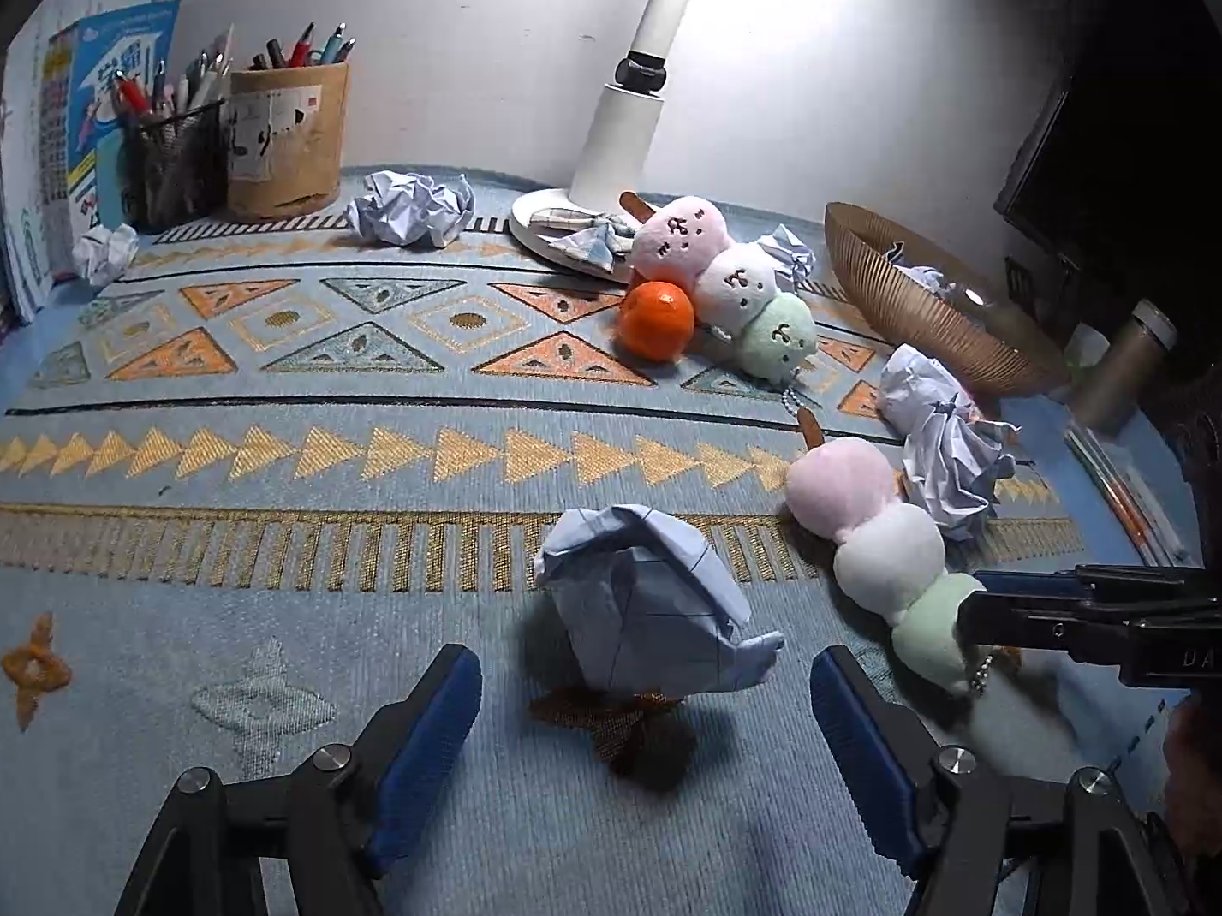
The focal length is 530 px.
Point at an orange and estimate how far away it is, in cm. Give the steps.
Location: (653, 318)
Edge pixels: (620, 308), (692, 332)
Size in the image = sqrt((692 - 620)^2 + (332 - 308)^2) = 76 px
Real size ≈ 3.6 cm
Distance from the camera = focal length * real size / size in the image = 530 * 3.6 / 76 = 25.1 cm
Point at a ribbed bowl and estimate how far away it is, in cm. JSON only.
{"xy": [1005, 356], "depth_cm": 29.4}
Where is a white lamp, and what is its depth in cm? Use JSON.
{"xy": [629, 104], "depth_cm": 28.4}
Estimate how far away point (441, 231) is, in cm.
27.2
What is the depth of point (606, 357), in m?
0.25
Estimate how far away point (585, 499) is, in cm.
18.9
